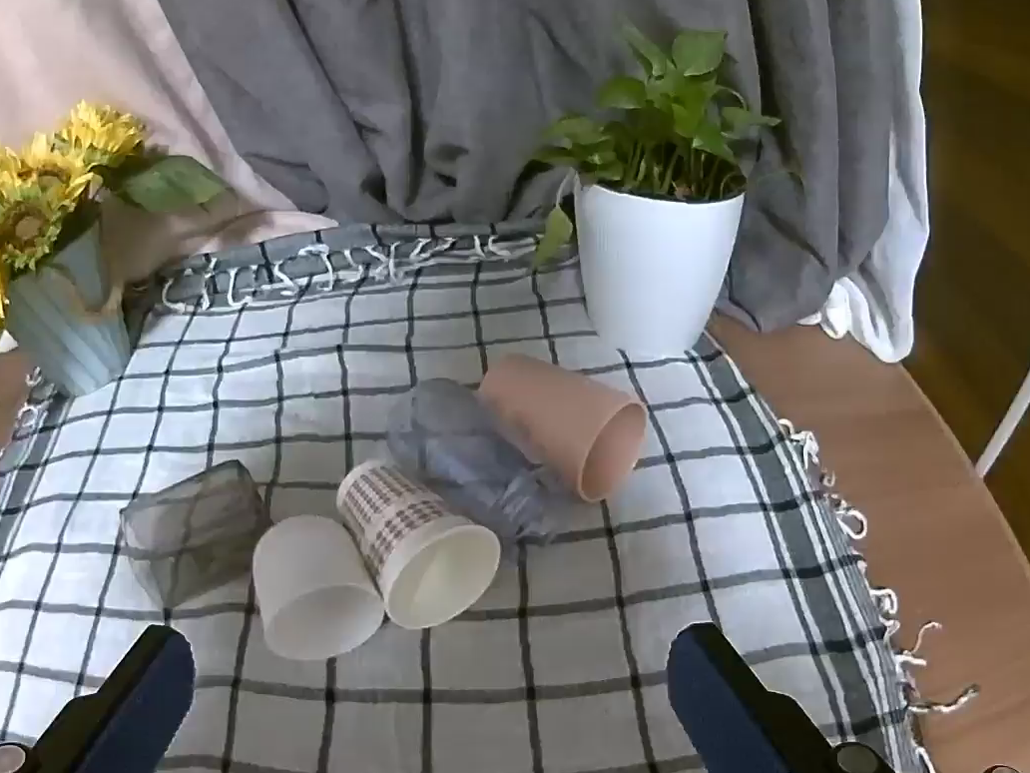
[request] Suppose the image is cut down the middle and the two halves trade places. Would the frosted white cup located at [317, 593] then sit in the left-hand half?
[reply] No.
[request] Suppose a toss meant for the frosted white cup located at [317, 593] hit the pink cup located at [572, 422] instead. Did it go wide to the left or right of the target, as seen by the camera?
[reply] Right.
